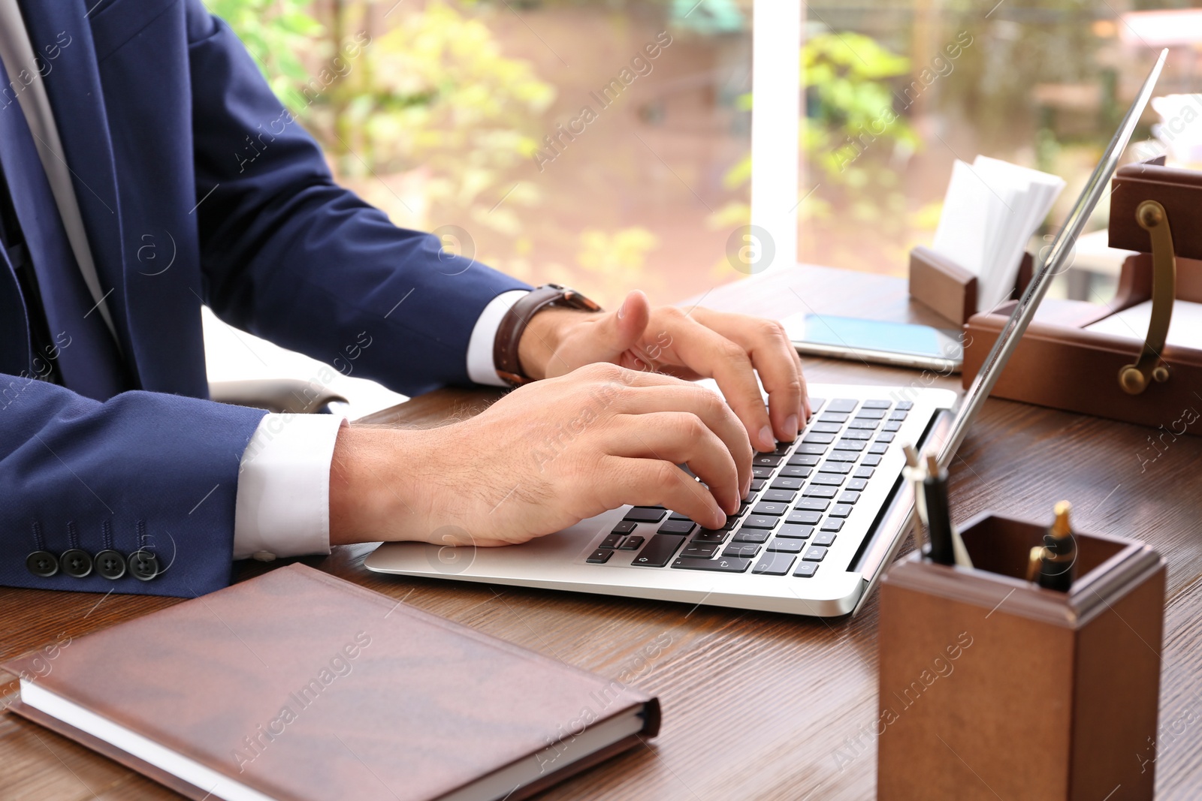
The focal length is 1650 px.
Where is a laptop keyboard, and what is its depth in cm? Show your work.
Pixel: (773, 501)
Edge pixels: (593, 564), (913, 405)
Size in the image = √((913 − 593)² + (564 − 405)²) = 357 px
Actual size ≈ 17.3 cm
Distance = focal length × actual size / size in the image = 1650 × 17.3 / 357 = 80.0 cm
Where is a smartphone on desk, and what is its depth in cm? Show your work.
Pixel: (877, 341)
Edge pixels: (785, 329), (963, 353)
Size in the image = √((963 − 785)² + (353 − 329)²) = 180 px
Actual size ≈ 11.9 cm
Distance = focal length × actual size / size in the image = 1650 × 11.9 / 180 = 109.1 cm
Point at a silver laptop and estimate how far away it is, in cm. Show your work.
Pixel: (792, 495)
Edge pixels: (372, 567), (1165, 56)
Size in the image = √((1165 − 372)² + (567 − 56)²) = 943 px
Actual size ≈ 44.3 cm
Distance = focal length × actual size / size in the image = 1650 × 44.3 / 943 = 77.5 cm
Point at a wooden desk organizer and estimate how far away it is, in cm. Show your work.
Pixel: (951, 284)
Edge pixels: (910, 281), (1025, 287)
Size in the image = √((1025 − 910)² + (287 − 281)²) = 115 px
Actual size ≈ 8.1 cm
Distance = focal length × actual size / size in the image = 1650 × 8.1 / 115 = 116.2 cm
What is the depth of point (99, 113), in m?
1.076
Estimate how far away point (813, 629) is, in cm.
71.6
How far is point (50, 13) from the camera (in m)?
1.048
